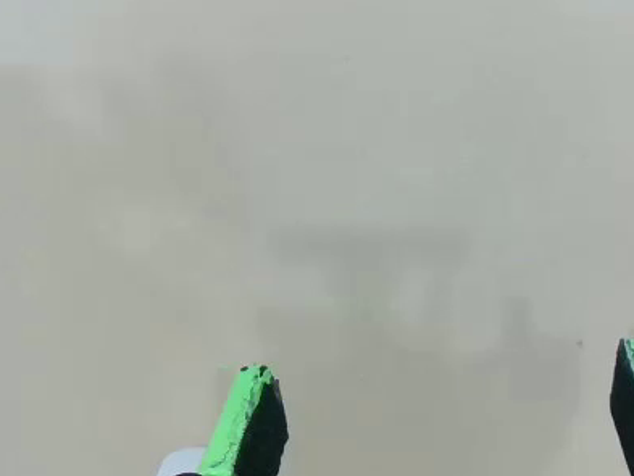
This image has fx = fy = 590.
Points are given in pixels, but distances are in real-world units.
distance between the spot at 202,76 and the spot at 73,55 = 8.9 cm.
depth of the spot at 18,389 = 30.1 cm.
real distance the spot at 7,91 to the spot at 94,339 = 16.7 cm.
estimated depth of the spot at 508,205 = 28.6 cm.
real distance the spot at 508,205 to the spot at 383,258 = 6.9 cm.
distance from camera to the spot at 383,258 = 29.0 cm.
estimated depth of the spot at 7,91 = 33.0 cm.
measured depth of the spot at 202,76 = 31.5 cm.
